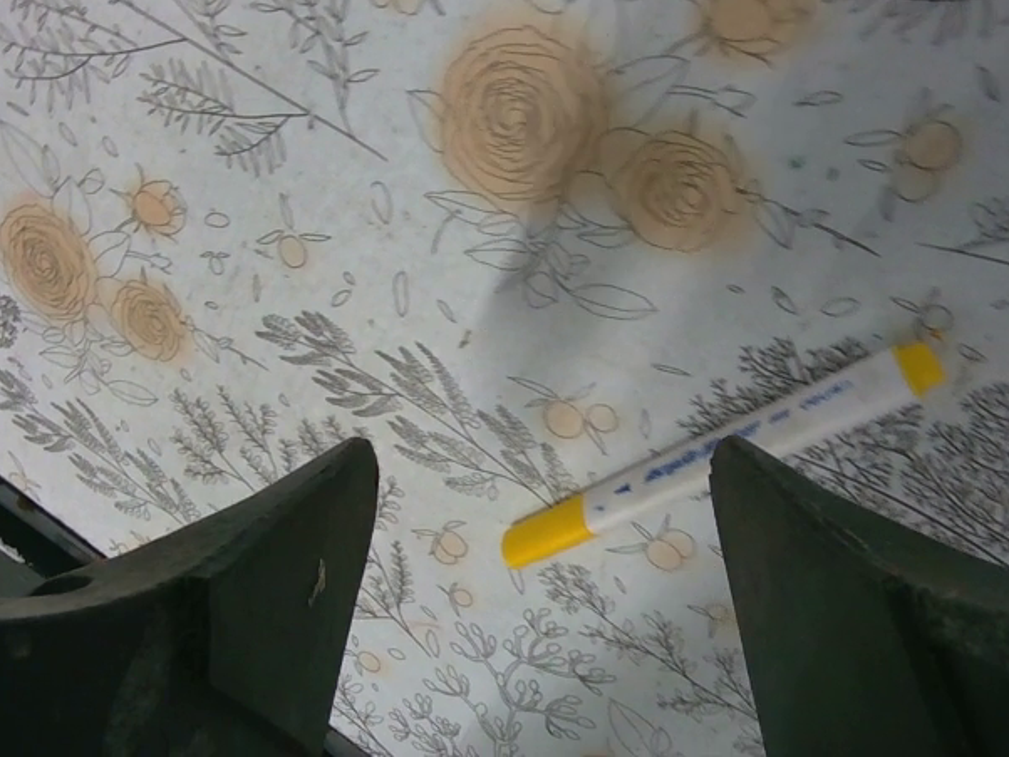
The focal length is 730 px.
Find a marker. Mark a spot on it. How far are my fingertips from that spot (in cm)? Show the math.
Where the fingertips would meet: pixel (542, 452), depth ≈ 14.9 cm
Marker: pixel (892, 379), depth ≈ 15.4 cm
Ahead = object depth - fingertip depth = 15.4 - 14.9 = 0.5 cm
Right of the fingertips ≈ 7.5 cm
Down from the fingertips ≈ -1.5 cm
Total distance = sqrt(ahead^2 + right^2 + down^2) = sqrt(0.5^2 + 7.5^2 + (-1.5)^2) = 7.7 cm
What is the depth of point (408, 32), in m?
0.170
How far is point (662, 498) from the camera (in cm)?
18.1
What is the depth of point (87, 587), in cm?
7.4
